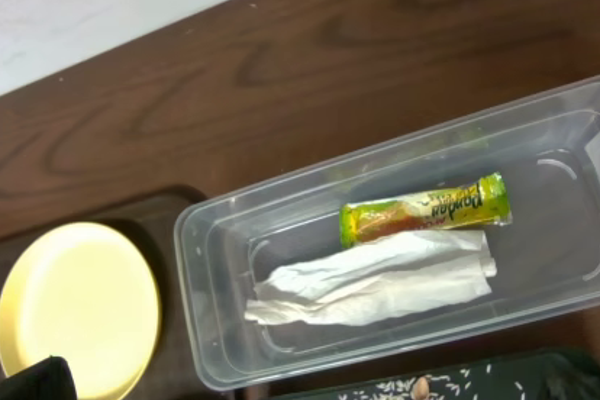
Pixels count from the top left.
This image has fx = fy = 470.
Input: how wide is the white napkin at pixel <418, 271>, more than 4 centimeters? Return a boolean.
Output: True
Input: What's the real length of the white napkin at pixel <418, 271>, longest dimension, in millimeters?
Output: 195 millimeters.
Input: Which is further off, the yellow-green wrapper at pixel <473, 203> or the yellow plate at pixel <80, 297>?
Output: The yellow plate.
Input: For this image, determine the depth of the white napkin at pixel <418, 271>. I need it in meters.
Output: 0.358 meters.
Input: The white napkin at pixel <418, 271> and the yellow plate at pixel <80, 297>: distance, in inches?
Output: 13.2 inches.
